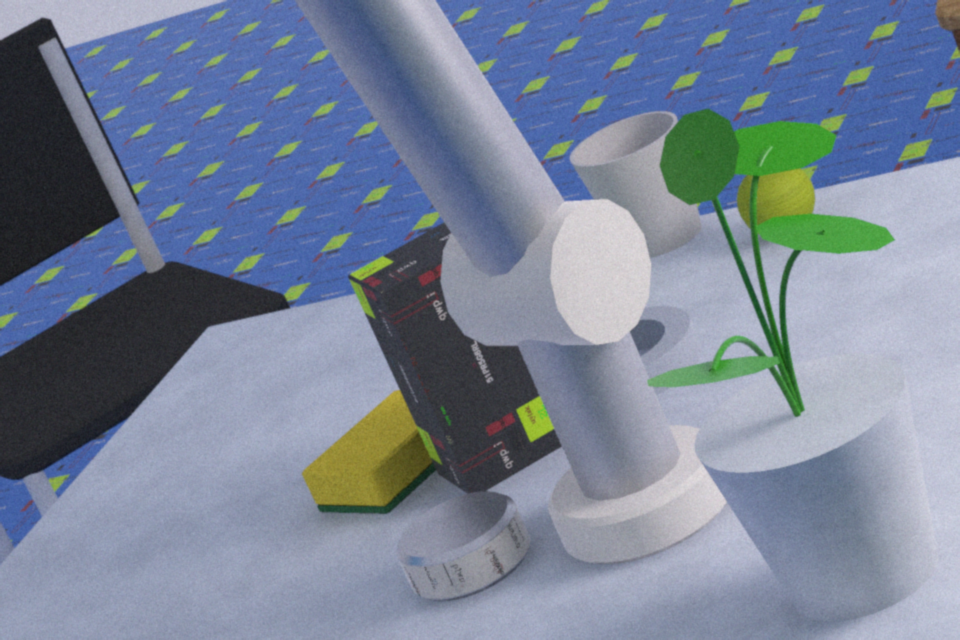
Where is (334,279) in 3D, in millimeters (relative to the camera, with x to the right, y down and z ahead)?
(-265, -74, 5058)

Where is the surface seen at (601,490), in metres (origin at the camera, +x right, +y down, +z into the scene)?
(0.077, 0.108, 1.763)

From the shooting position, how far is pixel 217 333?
245.4cm

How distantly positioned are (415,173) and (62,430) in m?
1.902

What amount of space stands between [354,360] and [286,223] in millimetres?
3225

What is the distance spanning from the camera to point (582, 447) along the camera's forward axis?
1752 millimetres

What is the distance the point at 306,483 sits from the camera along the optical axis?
200.6cm

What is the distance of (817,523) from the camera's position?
5.076 ft

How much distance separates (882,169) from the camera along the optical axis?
4.482 m

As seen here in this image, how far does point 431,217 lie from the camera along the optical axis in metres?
5.153

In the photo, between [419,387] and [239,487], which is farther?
[239,487]

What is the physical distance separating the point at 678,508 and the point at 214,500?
49.7 centimetres

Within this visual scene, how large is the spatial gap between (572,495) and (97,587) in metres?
0.440

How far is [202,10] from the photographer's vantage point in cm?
741.6

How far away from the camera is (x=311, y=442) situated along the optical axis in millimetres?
2142

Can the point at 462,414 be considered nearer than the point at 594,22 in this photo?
Yes

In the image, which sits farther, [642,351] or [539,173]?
[642,351]

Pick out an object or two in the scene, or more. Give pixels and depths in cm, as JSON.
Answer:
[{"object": "box", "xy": [452, 372], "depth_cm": 190.7}, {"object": "cup", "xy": [637, 178], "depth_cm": 216.7}]
